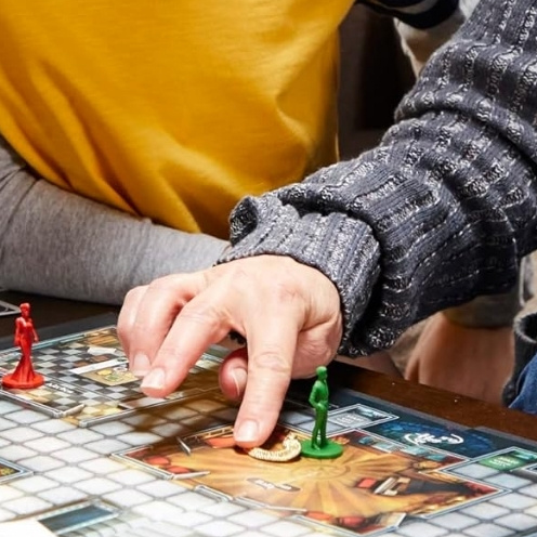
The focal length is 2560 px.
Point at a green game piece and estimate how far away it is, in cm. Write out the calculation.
Location: (319, 422)
Edges: (319, 367), (321, 458)
Size in pixels = sqrt((321 - 319)**2 + (458 - 367)**2) = 91 px
Physical size ~ 4.2 cm
Depth = focal length * physical size / size in pixels = 2560 * 4.2 / 91 = 118.2 cm
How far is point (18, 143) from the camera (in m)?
1.534
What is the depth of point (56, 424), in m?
1.203
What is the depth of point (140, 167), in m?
1.532
